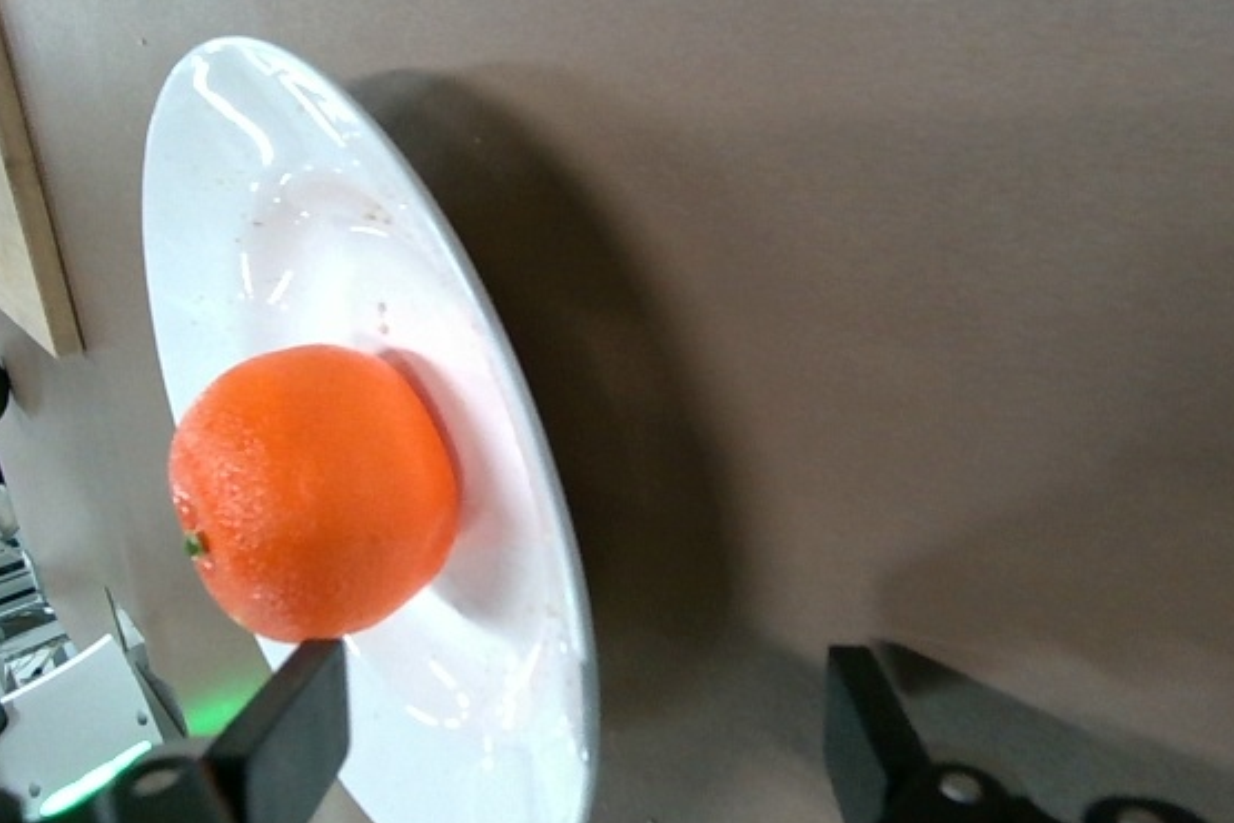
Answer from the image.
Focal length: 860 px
Q1. Measured side to side, is the orange seen at (312, 461) larger than 4cm? Answer yes or no.
A1. Yes

Q2. In the actual world, the round white plate seen at (292, 227) is how far from the orange seen at (312, 461)?
A2. Approximately 8.1cm

